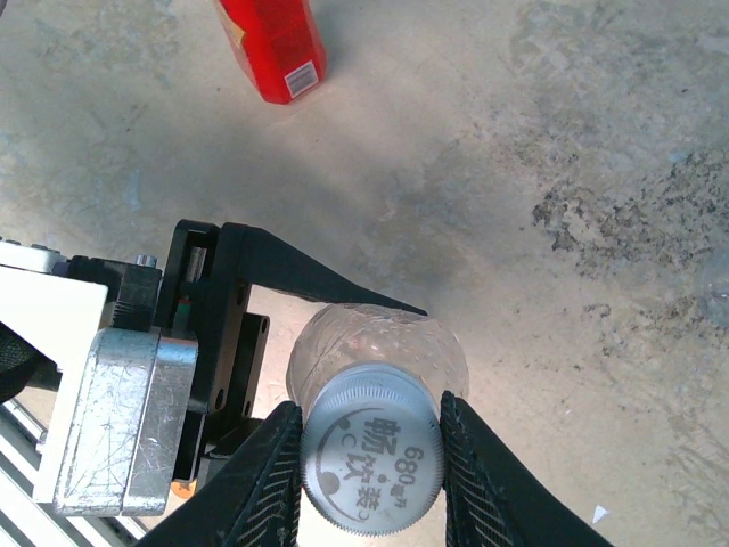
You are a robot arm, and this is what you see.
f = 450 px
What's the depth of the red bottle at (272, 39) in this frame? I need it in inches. 11.2in
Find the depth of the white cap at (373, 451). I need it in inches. 3.6in
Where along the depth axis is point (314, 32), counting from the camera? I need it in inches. 12.3in
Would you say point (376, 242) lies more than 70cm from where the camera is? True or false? false
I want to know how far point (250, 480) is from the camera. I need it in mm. 62mm
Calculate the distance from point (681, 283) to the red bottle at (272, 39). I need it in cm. 35.1cm
